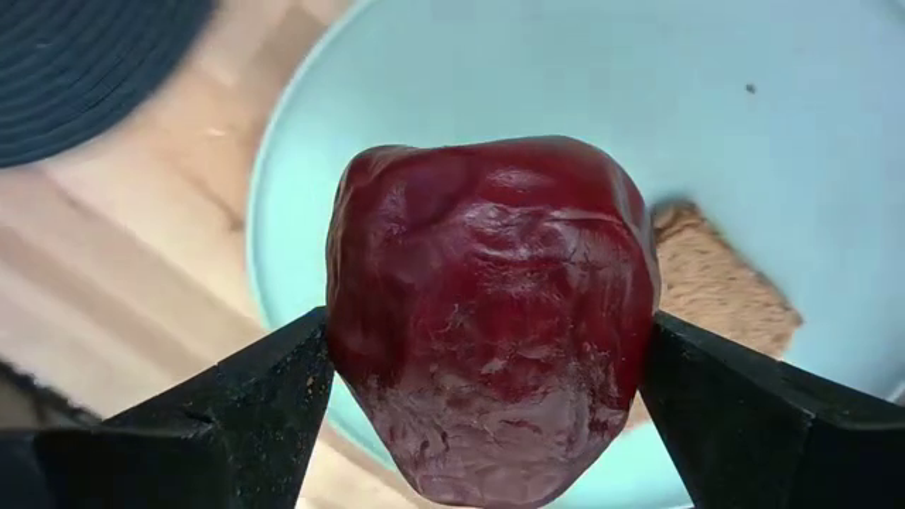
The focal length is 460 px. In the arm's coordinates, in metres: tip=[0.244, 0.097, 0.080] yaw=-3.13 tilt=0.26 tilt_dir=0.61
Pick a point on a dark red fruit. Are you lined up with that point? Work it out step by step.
Dark red fruit: at (494, 318)
Going straight down, the gripper lands at: (493, 330)
Gap right in the image: about 0.002 m
Gap up in the image: about 0.020 m
Image right, in the arm's axes = (cos(yaw), sin(yaw)) = (cos(-3.13), sin(-3.13)) = (-1.000, -0.012)
Image up, in the arm's axes = (-sin(yaw), cos(yaw)) = (0.012, -1.000)
Move = gap right * image right + gap up * image up = 0.002 * (-1.000, -0.012) + 0.020 * (0.012, -1.000) = (-0.002, -0.020) m
Target = tip + move = (0.244, 0.097) + (-0.002, -0.020) = (0.242, 0.077) m
Distance to move = sqrt((-0.002)^2 + (-0.020)^2) = 0.02010 m
Lined up (within 0.02 m)? 0.02010 >= 0.02, so no
